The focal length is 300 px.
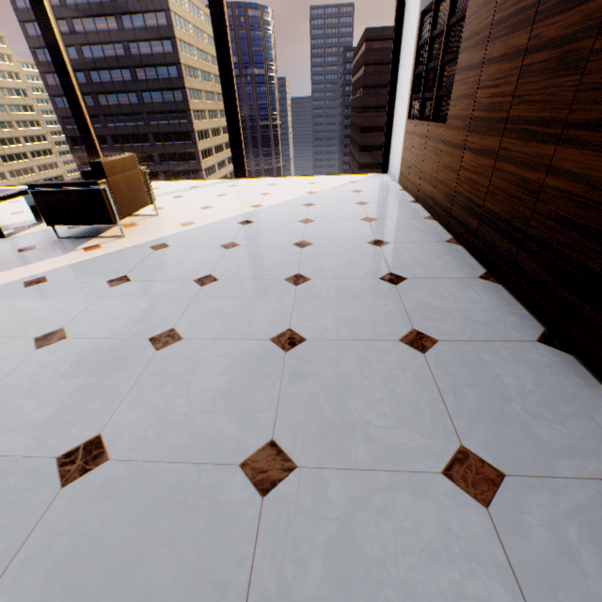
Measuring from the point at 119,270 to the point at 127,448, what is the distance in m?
1.94

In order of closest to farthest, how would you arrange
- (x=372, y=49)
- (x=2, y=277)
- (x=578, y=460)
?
(x=578, y=460), (x=2, y=277), (x=372, y=49)

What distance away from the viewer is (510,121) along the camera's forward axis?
2.07 metres

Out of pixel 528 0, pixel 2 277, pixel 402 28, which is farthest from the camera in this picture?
pixel 402 28

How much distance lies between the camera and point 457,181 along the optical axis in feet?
9.45

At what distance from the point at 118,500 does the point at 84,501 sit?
12 centimetres

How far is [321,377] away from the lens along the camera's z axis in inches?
59.6

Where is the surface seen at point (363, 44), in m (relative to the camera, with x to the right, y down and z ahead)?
(10.31, -42.26, 49.62)

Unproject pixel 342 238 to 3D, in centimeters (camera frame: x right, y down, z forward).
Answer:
(44, -65, 313)

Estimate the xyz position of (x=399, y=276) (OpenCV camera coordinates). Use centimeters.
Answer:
(78, -20, 238)

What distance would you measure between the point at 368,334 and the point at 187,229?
2.75 meters

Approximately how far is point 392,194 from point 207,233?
2.88 meters

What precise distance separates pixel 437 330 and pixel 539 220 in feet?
2.92

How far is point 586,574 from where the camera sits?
85 centimetres

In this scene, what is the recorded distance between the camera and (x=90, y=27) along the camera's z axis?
50594mm

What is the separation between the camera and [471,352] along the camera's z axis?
1.62 meters

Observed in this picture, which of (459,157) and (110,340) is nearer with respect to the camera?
(110,340)

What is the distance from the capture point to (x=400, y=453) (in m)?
1.17

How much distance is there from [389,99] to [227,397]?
599 centimetres

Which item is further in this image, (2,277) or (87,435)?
(2,277)

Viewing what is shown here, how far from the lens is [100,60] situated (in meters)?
52.9

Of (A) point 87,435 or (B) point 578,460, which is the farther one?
(A) point 87,435

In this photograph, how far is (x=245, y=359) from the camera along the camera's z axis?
5.41ft
